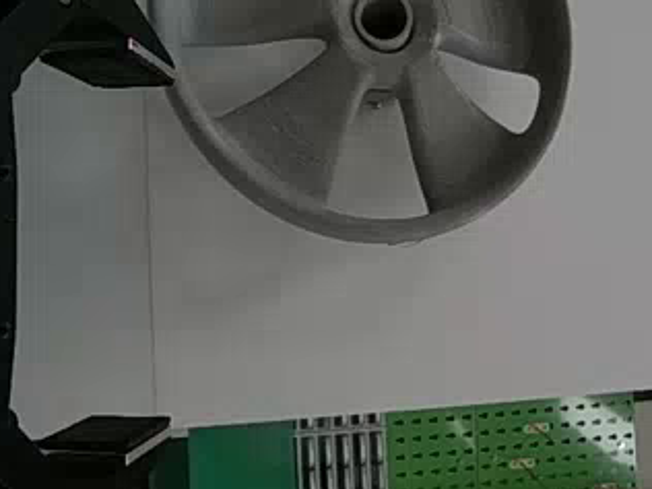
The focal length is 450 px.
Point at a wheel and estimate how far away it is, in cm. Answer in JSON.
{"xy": [271, 143], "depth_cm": 29.2}
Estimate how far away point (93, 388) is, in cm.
36.8
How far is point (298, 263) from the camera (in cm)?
38.8
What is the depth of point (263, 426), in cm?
75.0
